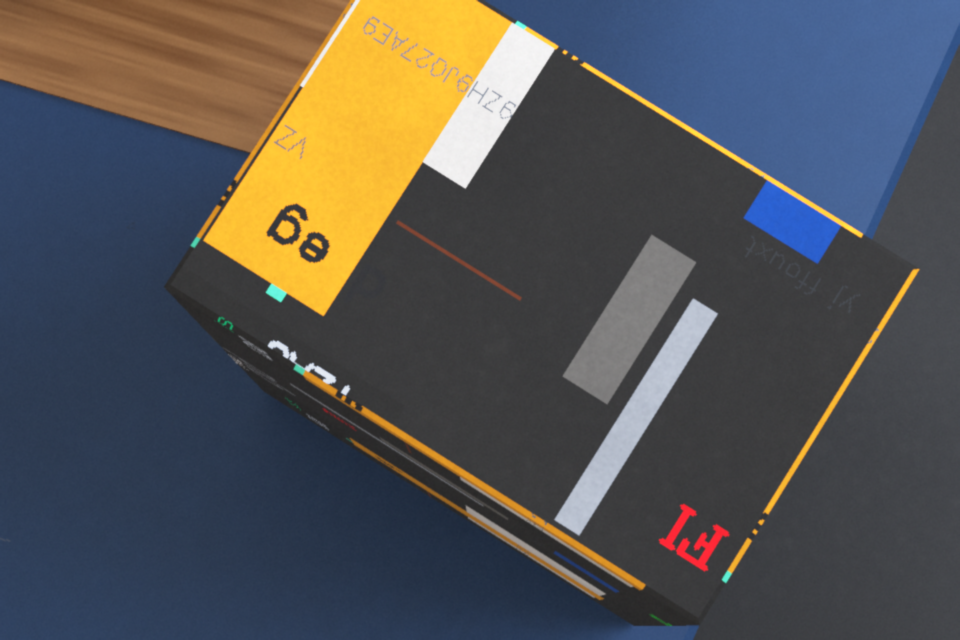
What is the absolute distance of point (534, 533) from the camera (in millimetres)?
402

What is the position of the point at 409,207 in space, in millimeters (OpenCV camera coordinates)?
(-10, -17, 371)

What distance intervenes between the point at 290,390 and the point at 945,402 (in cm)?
95.1

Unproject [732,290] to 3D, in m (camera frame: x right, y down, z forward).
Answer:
(0.037, -0.004, 0.369)

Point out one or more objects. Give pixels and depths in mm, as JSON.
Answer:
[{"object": "box", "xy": [538, 299], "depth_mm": 369}]

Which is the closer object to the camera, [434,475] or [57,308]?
[434,475]

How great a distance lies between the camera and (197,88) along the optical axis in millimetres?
542

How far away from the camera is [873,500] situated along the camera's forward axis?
1.347 metres

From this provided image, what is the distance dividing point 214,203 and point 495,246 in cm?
18.2

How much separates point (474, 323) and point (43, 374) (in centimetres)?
19.2

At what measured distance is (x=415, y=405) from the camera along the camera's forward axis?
36.7 centimetres

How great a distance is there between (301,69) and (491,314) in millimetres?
186

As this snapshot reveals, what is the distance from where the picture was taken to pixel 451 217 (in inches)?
14.58

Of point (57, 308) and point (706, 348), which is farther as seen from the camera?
point (57, 308)

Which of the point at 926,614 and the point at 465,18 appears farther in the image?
the point at 926,614

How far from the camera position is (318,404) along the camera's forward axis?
432 millimetres

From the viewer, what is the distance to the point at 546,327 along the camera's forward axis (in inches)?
14.50

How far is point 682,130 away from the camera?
372mm
